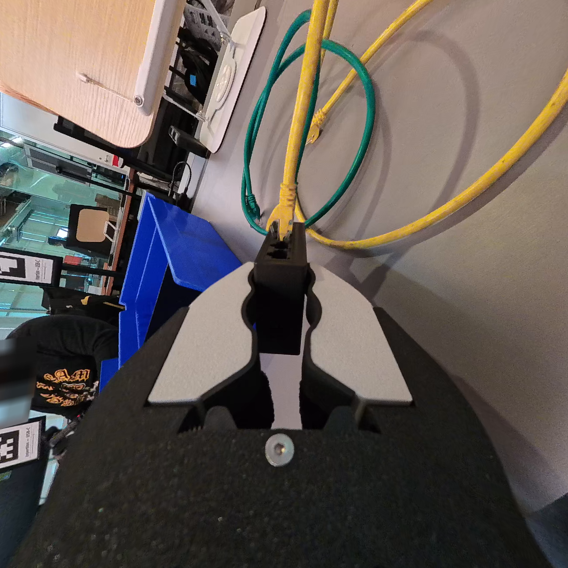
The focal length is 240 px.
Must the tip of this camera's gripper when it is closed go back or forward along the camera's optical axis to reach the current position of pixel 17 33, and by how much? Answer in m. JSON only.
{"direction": "forward", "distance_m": 0.179}

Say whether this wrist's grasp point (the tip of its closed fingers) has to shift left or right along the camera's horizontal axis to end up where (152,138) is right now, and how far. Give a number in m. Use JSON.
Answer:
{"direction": "left", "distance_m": 0.830}

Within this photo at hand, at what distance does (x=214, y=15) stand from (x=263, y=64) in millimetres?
140

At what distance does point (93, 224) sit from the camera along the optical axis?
7.601ft

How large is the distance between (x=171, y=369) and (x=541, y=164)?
0.18 meters

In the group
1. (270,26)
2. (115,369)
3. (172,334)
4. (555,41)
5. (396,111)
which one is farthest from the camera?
(115,369)

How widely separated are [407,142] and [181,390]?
193mm

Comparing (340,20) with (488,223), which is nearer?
(488,223)

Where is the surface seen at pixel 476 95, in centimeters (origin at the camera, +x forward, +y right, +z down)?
(13.4, 10.8, -10.6)

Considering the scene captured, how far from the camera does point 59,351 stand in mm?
916

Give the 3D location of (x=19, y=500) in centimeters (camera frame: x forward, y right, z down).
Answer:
(225.2, -250.4, 204.5)

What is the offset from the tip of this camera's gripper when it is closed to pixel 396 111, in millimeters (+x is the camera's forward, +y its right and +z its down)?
(28, 82, -114)

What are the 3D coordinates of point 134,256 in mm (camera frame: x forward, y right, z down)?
(410, -257, -48)

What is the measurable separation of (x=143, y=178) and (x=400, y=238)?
3.08 m

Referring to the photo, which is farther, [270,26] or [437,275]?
[270,26]

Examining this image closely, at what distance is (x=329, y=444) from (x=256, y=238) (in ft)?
0.87

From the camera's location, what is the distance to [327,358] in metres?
0.07

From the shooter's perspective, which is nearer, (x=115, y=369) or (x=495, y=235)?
(x=495, y=235)

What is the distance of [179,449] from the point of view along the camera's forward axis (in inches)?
1.93

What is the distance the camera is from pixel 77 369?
3.155ft

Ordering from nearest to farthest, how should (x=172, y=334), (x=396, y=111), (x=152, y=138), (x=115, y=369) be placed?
(x=172, y=334) → (x=396, y=111) → (x=115, y=369) → (x=152, y=138)

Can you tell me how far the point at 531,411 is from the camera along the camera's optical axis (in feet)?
0.33

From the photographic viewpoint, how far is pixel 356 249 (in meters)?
0.18

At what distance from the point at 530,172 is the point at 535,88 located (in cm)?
4.2

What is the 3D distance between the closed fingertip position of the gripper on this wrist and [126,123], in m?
0.41

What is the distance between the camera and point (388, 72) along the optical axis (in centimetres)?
18.1

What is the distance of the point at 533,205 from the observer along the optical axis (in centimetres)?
11.0
